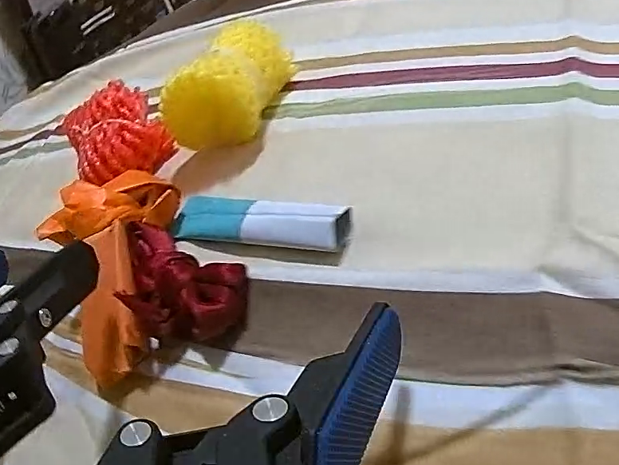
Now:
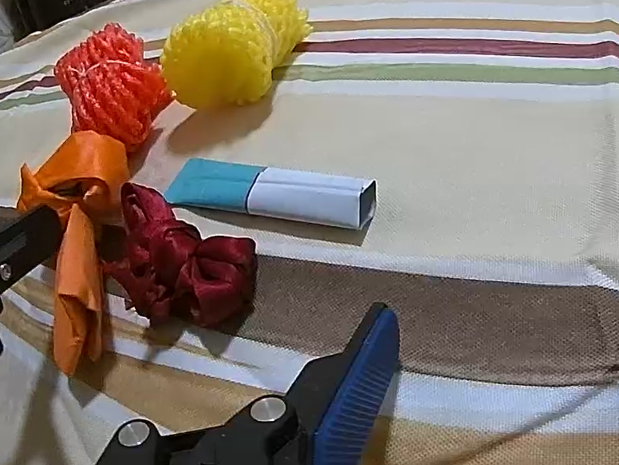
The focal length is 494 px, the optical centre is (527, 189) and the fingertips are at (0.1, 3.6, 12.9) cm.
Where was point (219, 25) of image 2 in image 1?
[207, 73]
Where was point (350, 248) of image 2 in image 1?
[329, 268]
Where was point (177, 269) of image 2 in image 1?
[177, 293]
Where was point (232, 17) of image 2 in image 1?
[218, 66]
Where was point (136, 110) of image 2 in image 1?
[136, 166]
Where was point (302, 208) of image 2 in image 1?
[287, 235]
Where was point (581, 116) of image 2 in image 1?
[542, 132]
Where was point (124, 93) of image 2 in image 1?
[123, 152]
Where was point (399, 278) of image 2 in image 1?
[371, 293]
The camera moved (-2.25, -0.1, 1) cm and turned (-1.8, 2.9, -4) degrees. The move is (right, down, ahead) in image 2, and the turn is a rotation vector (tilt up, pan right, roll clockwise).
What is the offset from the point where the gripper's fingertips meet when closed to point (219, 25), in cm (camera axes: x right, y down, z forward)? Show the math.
Match in image 1: (207, 73)
Lens distortion: too large to triangulate
Depth by eye ≈ 16.4 cm
Right of the camera ≈ -12.5 cm
Down from the camera ≈ -6.7 cm
From the fingertips = (right, down, depth) − fingertips = (-12.5, -6.7, 16.4) − (0.1, 3.6, 12.9) = (-12.6, -10.3, 3.5) cm
Between the fingers? no
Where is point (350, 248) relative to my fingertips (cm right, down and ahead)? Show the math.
Match in image 1: (329, 268)
Lens distortion: too large to triangulate
Depth by eye ≈ 14.6 cm
Right of the camera ≈ -5.5 cm
Down from the camera ≈ 1.8 cm
From the fingertips = (right, down, depth) − fingertips = (-5.5, 1.8, 14.6) − (0.1, 3.6, 12.9) = (-5.6, -1.8, 1.7) cm
Between the fingers? no
